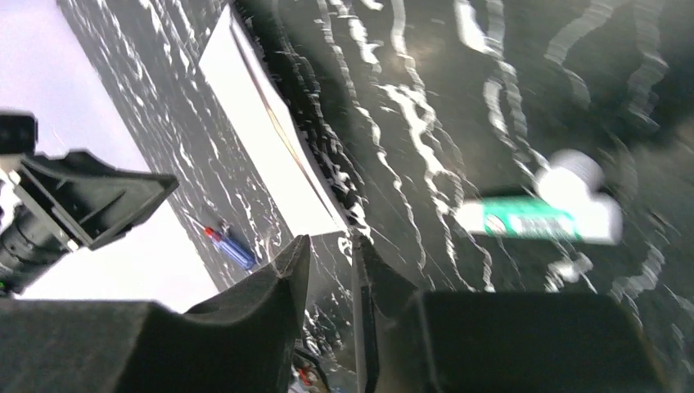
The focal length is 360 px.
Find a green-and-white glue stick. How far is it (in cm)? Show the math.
Location: (521, 217)
Opposite edges: (538, 198), (538, 238)
Span in pixels = 238 - 198 = 40 px
Actual span ≈ 2.1 cm
Depth = focal length · actual span / span in pixels = 360 · 2.1 / 40 = 18.9 cm
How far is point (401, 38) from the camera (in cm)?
20.3
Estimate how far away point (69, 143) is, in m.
0.708
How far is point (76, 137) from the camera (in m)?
0.716
